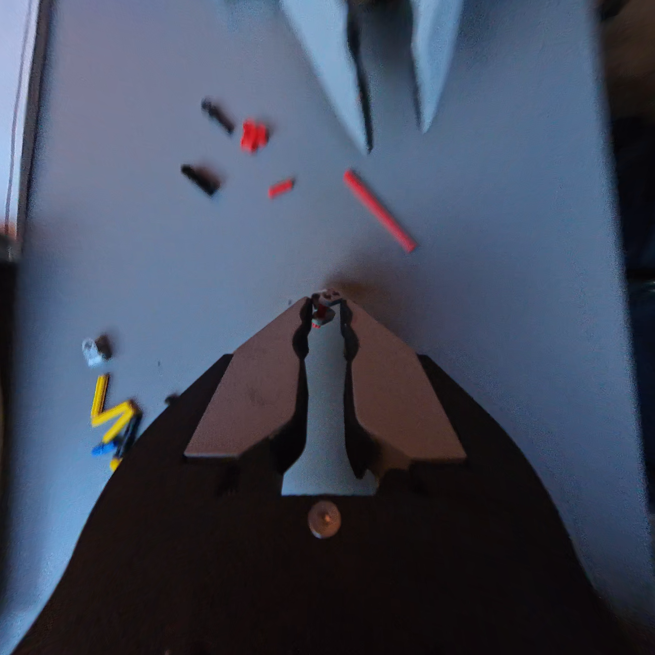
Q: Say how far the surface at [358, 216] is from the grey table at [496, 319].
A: Around 10.2 centimeters, point to point.
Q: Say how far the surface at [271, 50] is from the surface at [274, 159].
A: Around 7.7 centimeters, point to point.
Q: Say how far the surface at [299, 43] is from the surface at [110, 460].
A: Around 28.9 centimeters, point to point.
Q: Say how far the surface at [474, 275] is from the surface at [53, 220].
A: Around 26.5 centimeters, point to point.
